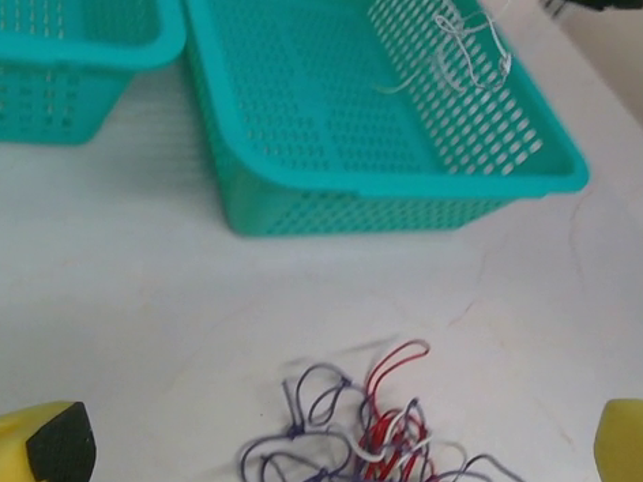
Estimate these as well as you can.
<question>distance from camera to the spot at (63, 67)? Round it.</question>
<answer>Approximately 25 centimeters</answer>
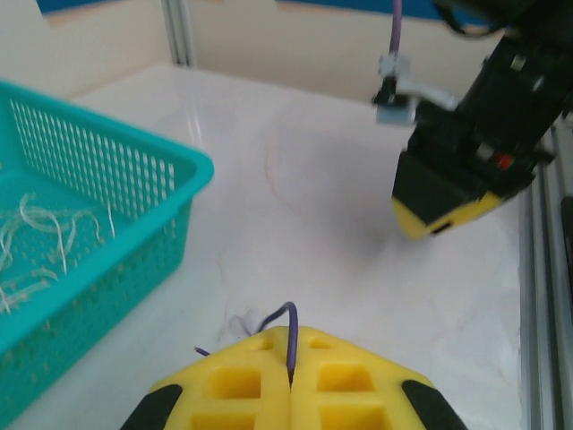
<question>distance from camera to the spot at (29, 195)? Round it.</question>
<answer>Approximately 40 centimeters</answer>
